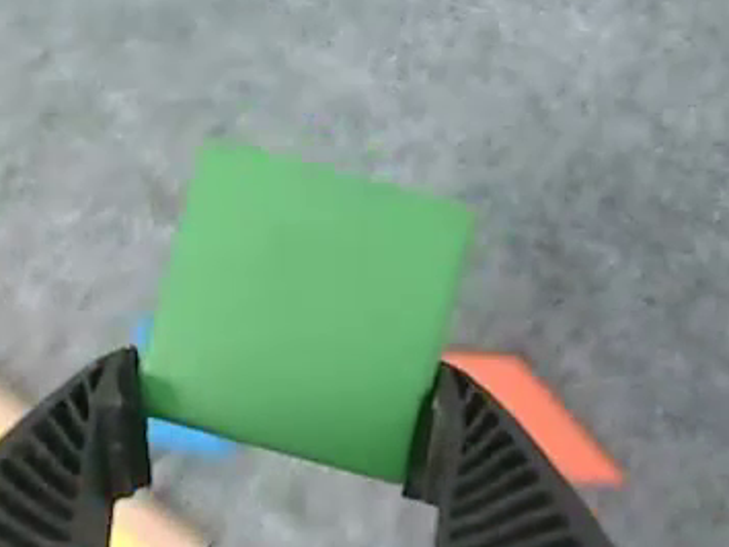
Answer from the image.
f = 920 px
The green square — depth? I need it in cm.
11.7cm

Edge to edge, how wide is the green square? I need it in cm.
3.6cm

